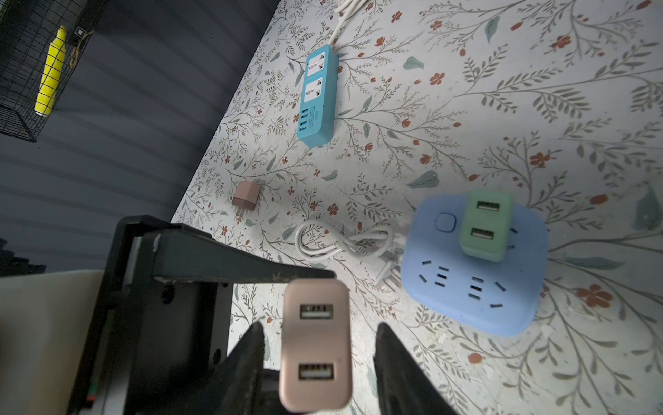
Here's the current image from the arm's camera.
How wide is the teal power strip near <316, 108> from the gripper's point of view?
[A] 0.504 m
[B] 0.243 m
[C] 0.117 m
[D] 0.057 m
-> [D]
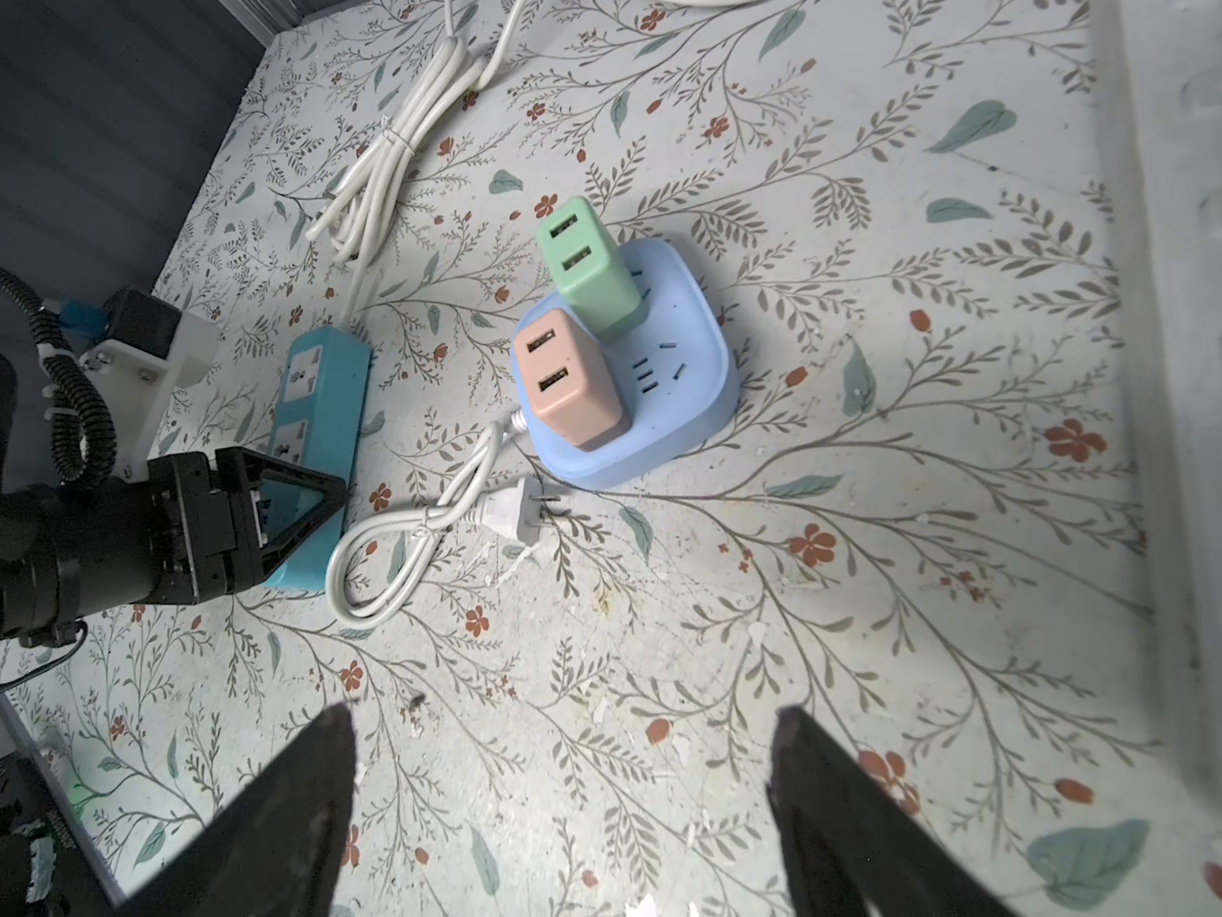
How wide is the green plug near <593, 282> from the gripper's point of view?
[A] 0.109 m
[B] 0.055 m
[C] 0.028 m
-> [C]
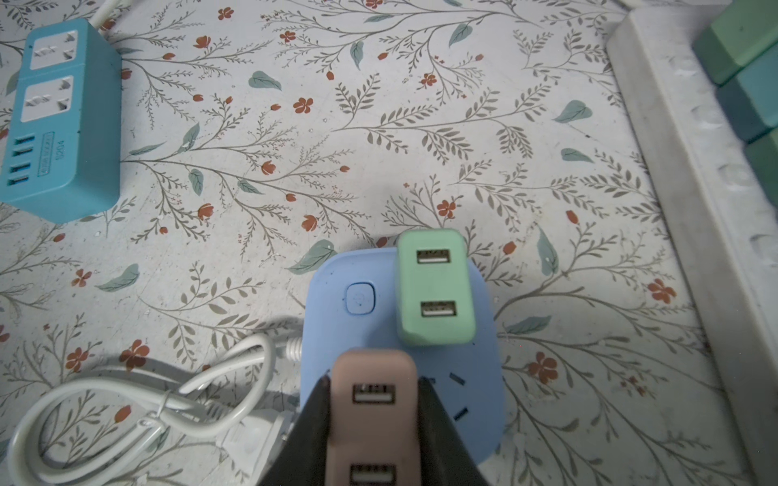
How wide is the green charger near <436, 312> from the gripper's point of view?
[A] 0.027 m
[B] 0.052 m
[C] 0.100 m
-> [A]
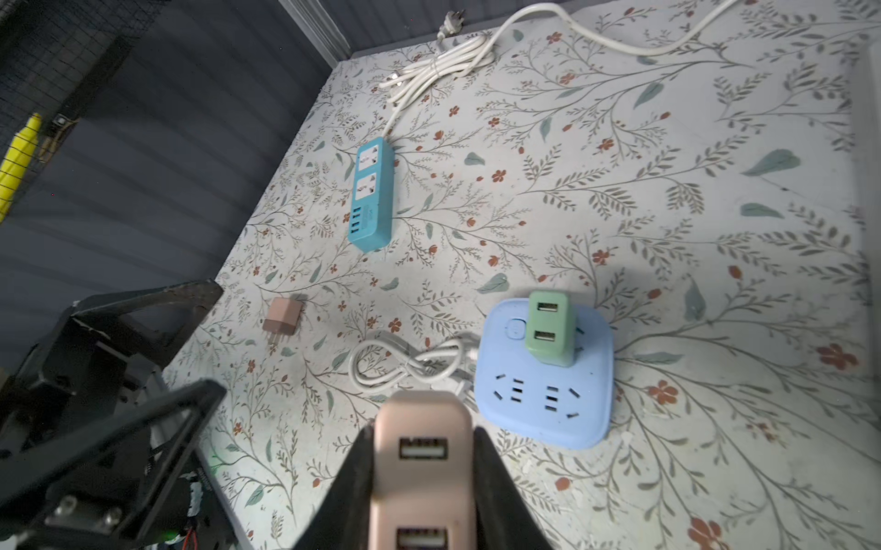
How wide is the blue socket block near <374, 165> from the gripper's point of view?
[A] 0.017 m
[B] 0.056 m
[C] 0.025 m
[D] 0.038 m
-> [B]
